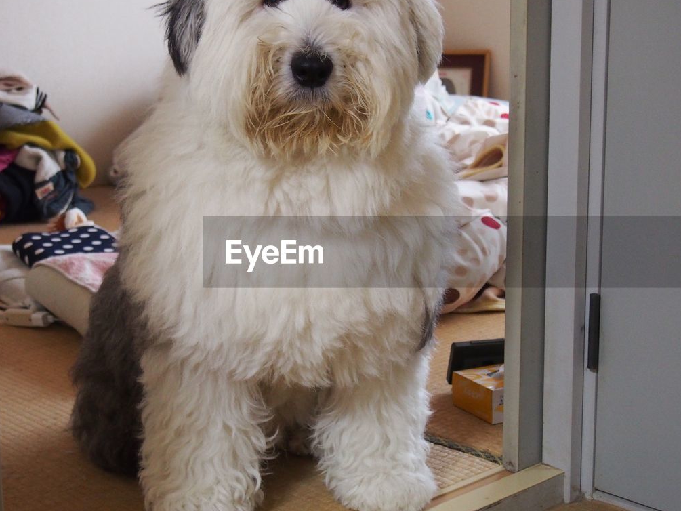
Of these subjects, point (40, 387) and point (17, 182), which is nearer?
point (40, 387)

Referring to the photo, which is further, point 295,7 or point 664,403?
point 664,403

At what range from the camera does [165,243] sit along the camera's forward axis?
138cm

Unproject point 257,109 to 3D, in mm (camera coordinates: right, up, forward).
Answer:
(-122, 216, 1290)

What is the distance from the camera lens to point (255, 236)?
53.7 inches

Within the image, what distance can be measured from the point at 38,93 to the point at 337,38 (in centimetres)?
338

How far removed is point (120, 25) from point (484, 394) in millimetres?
3641

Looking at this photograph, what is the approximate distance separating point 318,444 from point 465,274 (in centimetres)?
119

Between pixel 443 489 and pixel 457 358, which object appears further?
pixel 457 358

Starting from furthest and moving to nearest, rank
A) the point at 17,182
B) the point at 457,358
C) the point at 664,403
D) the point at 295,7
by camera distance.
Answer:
the point at 17,182
the point at 457,358
the point at 664,403
the point at 295,7

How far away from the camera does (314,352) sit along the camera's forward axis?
4.55 feet

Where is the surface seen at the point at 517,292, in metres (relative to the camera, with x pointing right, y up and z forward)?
(0.33, -0.07, 1.66)

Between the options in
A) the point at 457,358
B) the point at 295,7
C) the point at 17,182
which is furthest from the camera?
the point at 17,182

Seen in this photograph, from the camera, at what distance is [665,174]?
4.88 ft

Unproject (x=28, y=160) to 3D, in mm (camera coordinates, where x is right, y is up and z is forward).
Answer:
(-1444, 440, 4032)

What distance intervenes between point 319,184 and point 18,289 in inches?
73.2

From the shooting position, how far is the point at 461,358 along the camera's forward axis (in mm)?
2190

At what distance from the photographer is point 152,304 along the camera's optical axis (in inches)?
55.2

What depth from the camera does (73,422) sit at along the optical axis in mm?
1824

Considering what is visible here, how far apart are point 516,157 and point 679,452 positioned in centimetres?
60

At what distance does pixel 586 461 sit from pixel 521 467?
0.12 m

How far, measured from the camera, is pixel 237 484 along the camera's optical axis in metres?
1.50

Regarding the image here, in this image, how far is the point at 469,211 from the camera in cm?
285
